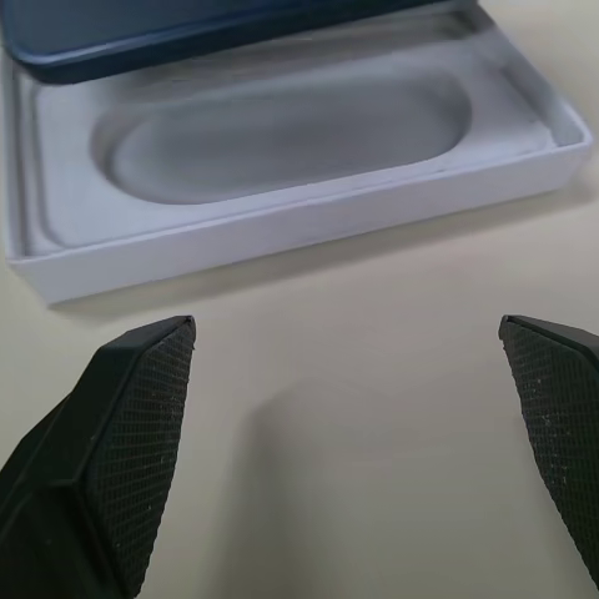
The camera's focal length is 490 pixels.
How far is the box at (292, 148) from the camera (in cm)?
16.2
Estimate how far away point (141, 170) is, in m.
0.17
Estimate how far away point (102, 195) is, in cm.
16.3
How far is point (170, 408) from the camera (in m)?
0.09
